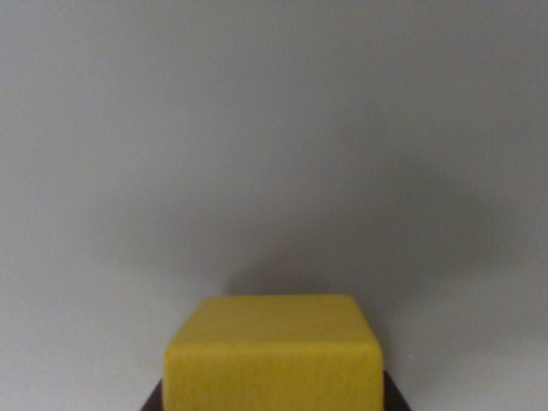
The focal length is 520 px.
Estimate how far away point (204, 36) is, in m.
0.153
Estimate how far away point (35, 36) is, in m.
0.155
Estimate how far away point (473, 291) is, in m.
0.155
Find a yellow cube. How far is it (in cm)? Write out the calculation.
Pixel: (265, 353)
Edges: (164, 352), (381, 352)
Size in the image = 381 − 164 = 217 px
Physical size ≈ 4.3 cm
Depth = focal length × physical size ÷ size in the image = 520 × 4.3 ÷ 217 = 10.3 cm
